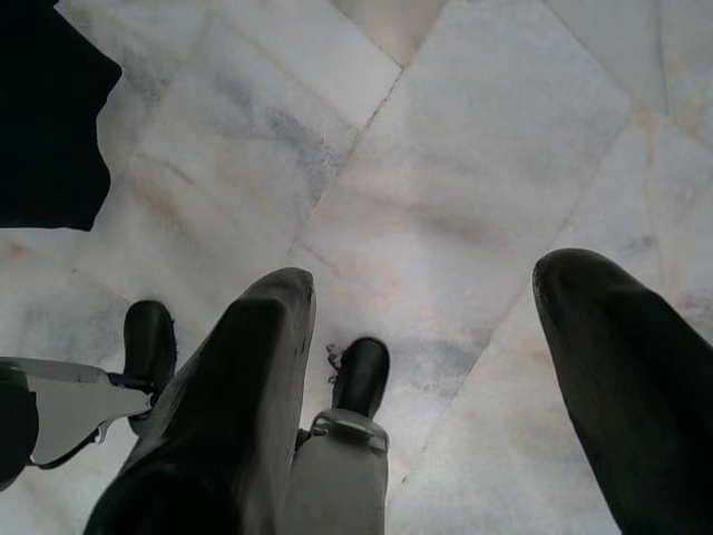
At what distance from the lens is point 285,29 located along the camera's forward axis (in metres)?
0.648

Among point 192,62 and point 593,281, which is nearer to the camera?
point 593,281

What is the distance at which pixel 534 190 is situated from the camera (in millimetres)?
653

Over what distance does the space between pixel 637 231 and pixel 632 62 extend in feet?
0.803

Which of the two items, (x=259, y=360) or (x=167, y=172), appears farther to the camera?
(x=167, y=172)

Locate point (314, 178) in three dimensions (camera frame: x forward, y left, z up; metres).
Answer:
(0.654, 0.058, 0.121)

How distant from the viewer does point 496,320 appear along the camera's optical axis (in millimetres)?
655

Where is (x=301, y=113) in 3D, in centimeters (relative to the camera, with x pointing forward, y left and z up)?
(65.1, 7.7, 21.6)

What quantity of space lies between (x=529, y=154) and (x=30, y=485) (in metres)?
0.886

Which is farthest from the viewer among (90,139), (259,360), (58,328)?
(58,328)

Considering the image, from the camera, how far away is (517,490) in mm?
657

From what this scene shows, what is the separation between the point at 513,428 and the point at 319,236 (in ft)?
1.312

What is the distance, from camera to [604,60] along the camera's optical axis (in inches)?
25.52

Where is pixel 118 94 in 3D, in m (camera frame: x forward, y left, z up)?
(0.650, 0.343, 0.244)

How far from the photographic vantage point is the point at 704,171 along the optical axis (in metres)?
0.656

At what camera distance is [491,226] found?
654 mm

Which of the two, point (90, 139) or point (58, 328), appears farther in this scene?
point (58, 328)

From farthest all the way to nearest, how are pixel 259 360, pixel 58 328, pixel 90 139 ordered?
1. pixel 58 328
2. pixel 90 139
3. pixel 259 360

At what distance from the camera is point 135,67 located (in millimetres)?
650

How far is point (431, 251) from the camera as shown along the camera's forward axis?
0.654 meters

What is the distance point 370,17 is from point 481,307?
450 mm

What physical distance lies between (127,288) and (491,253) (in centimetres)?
53.6

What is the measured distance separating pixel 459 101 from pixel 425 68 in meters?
0.069
